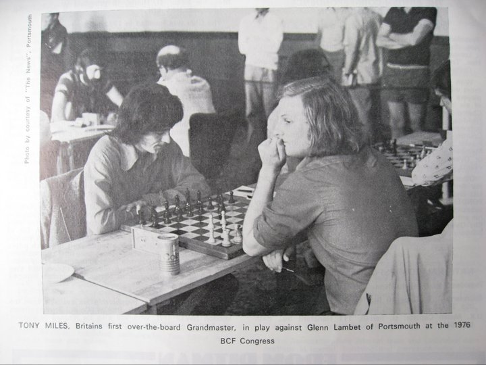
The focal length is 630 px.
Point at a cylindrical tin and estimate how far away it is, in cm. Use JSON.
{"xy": [169, 253], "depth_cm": 182.2}
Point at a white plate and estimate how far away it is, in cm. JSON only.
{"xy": [56, 272], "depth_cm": 189.9}
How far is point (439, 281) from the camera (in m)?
1.895
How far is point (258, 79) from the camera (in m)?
1.918
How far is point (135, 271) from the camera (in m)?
1.861
